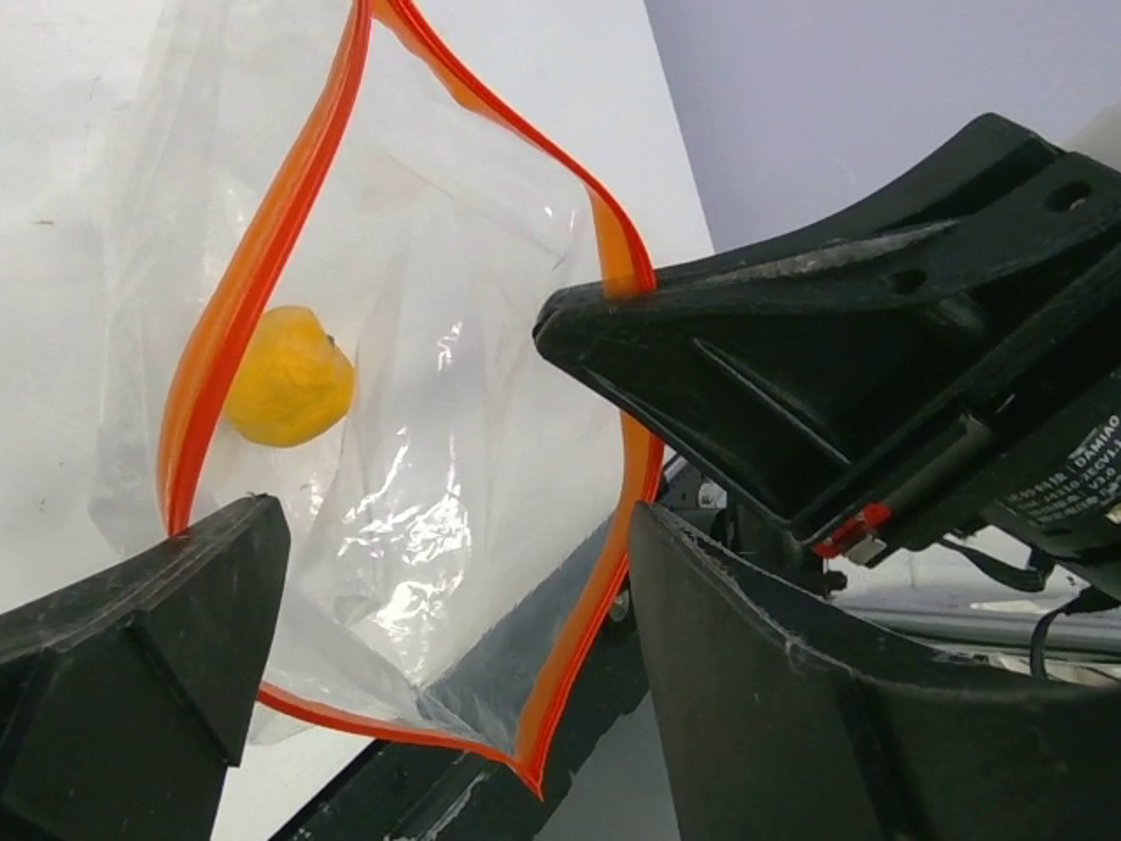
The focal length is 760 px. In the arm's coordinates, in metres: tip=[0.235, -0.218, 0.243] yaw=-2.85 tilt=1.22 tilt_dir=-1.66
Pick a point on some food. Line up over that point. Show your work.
Food: pixel (289, 395)
Spot straight below the gripper: (67, 534)
Error right in the picture ≈ 0.071 m
Error up in the picture ≈ 0.062 m
Picture right, in the arm's axes = (cos(yaw), sin(yaw)) = (cos(-2.85), sin(-2.85)) = (-0.958, -0.287)
Picture up, in the arm's axes = (-sin(yaw), cos(yaw)) = (0.287, -0.958)
Move = error right · picture right + error up · picture up = 0.071 · (-0.958, -0.287) + 0.062 · (0.287, -0.958) = (-0.050, -0.080) m
New position = tip + move = (0.235, -0.218) + (-0.050, -0.080) = (0.185, -0.298) m
Length of the move = √((-0.050)² + (-0.080)²) = 0.094 m
Already lined up (within 0.02 m)? 0.094 ≥ 0.02, so no
